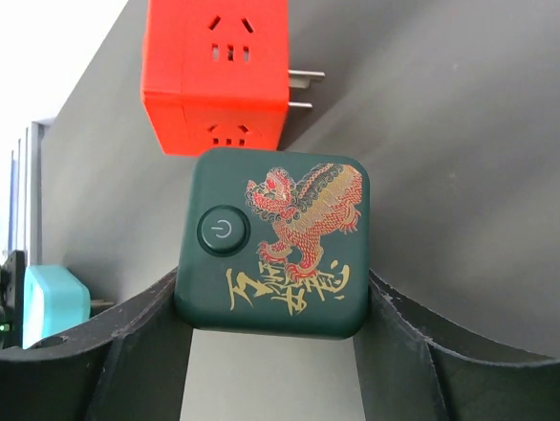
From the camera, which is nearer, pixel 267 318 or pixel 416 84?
pixel 267 318

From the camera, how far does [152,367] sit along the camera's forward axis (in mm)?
90

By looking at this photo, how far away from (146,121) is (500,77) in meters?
0.26

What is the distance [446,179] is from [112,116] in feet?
1.08

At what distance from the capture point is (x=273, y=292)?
0.10 metres

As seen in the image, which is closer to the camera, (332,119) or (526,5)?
(526,5)

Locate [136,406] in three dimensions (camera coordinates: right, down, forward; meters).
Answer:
(-0.031, 0.042, 0.080)

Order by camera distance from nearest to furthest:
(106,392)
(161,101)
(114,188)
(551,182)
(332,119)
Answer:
1. (106,392)
2. (551,182)
3. (161,101)
4. (332,119)
5. (114,188)

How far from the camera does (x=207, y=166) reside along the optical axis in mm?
117

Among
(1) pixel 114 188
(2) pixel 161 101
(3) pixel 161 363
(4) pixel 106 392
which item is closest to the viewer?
(4) pixel 106 392

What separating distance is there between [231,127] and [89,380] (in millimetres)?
128

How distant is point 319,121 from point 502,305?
117 millimetres

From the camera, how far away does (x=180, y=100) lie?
15.1 cm

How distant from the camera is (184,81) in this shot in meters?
0.15

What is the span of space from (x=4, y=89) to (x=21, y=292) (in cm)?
27.7

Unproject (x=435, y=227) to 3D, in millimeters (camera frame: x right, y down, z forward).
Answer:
(61, 7, 145)

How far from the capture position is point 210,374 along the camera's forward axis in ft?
0.69

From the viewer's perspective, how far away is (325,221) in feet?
0.36

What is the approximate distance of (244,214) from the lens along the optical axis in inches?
4.38

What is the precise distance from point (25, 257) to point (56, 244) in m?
0.09

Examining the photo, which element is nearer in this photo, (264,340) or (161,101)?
(161,101)

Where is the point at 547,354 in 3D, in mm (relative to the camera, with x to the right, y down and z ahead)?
(84, 45, 114)

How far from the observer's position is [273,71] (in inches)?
6.19
